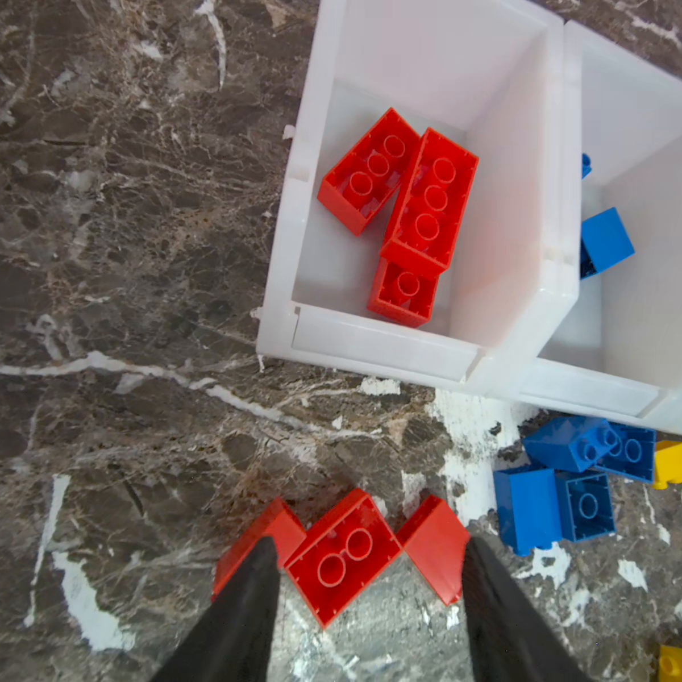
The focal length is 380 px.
<question>If a robot mixed up left and right and fetched what it thought was the left one of the studded blue brick at [581, 489] and the red lego at [350, 548] in this image, which would it bring, the red lego at [350, 548] or the studded blue brick at [581, 489]?
a. the studded blue brick
b. the red lego</question>
<answer>a.</answer>
<question>Suppose I rotate this shot 90° clockwise to make it portrait. Will the studded blue brick at [581, 489] sit higher or lower in the frame than the red lego at [350, 548]?
a. higher
b. lower</question>
<answer>b.</answer>
<question>If the small yellow lego at [672, 453] were slid straight toward the blue lego at [528, 510], would it move right or left across the image?
a. right
b. left</question>
<answer>b.</answer>
